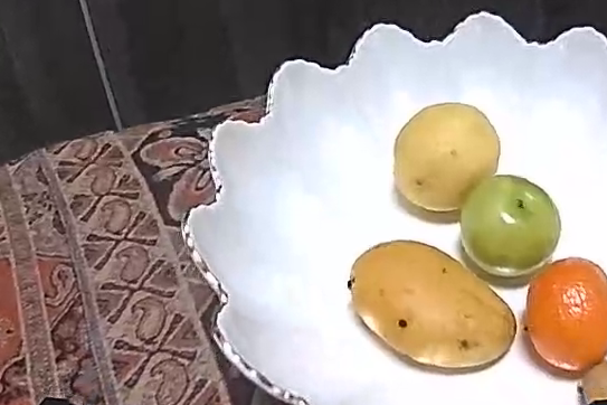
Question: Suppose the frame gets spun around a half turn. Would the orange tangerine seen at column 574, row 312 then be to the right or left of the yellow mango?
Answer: left

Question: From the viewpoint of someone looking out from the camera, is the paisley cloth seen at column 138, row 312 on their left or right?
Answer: left

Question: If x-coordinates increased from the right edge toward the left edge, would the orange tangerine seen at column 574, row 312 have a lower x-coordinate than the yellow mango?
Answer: yes

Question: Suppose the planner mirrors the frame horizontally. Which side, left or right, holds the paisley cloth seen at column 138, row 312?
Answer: right

